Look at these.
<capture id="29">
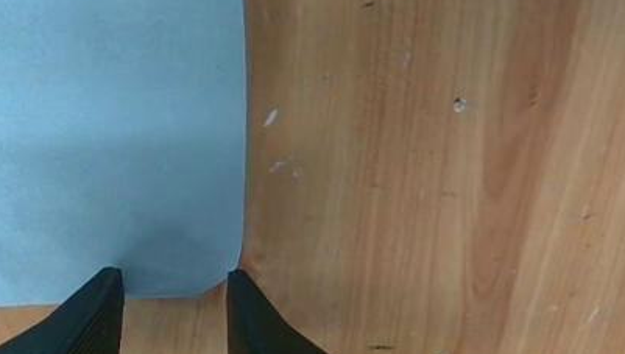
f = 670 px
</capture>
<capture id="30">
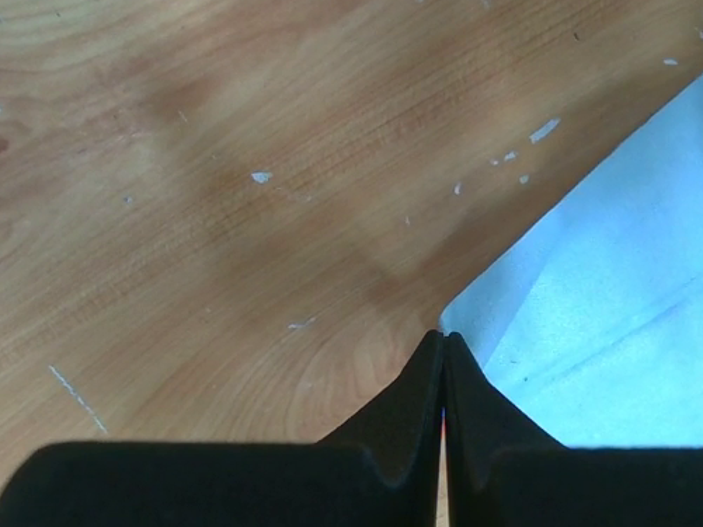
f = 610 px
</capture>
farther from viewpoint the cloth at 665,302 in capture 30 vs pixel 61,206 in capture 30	The cloth at 665,302 in capture 30.
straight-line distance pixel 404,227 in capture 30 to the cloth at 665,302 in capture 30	9.0 centimeters.
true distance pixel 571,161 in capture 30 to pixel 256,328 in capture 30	9.2 centimeters.
